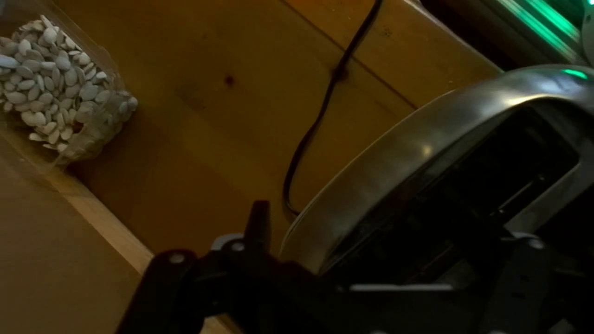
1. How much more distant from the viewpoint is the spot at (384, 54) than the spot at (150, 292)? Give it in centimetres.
26.3
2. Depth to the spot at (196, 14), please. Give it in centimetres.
38.7
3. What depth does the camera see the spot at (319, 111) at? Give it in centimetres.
36.4
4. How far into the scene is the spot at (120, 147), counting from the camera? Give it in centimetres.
39.9
